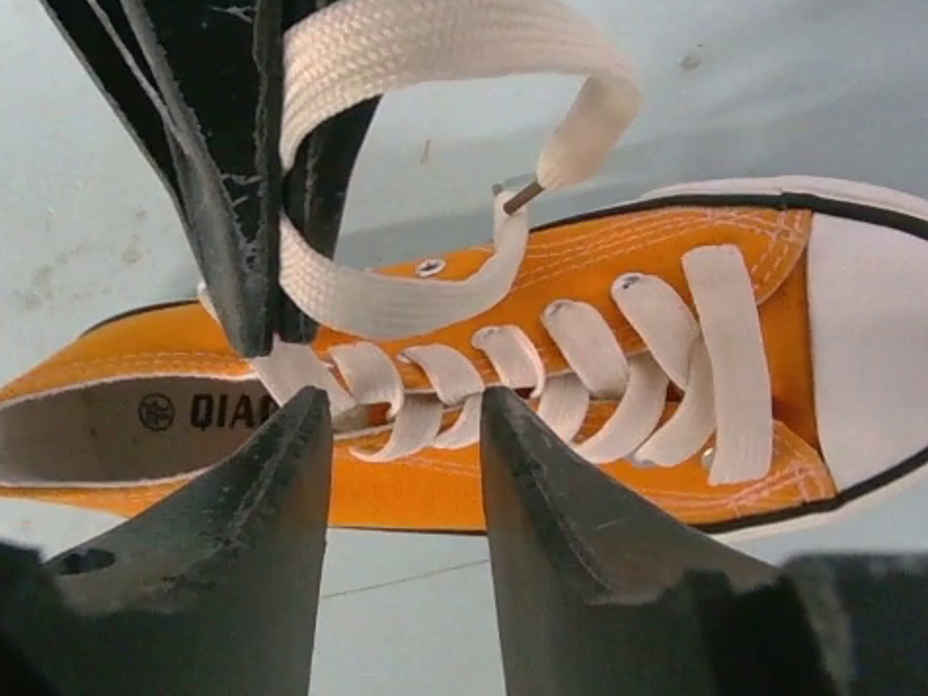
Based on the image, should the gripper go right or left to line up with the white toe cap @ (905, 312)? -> Right.
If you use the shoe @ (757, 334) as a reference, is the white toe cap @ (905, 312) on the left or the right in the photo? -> Right.
